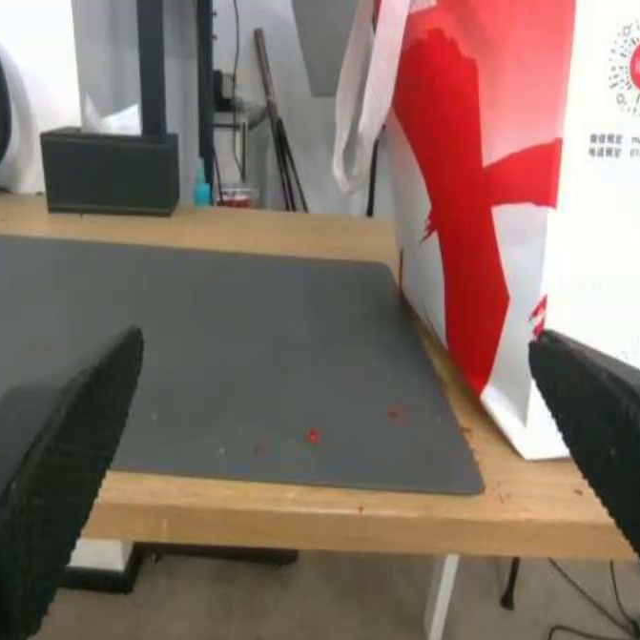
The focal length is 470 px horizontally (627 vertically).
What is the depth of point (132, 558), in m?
1.258
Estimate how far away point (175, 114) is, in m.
1.214
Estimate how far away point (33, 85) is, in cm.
82.9
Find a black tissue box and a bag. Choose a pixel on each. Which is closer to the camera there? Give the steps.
Black tissue box: pixel (96, 173), depth ~ 76.3 cm
Bag: pixel (567, 139), depth ~ 27.7 cm
Compare the depths: 27.7 < 76.3
Answer: bag
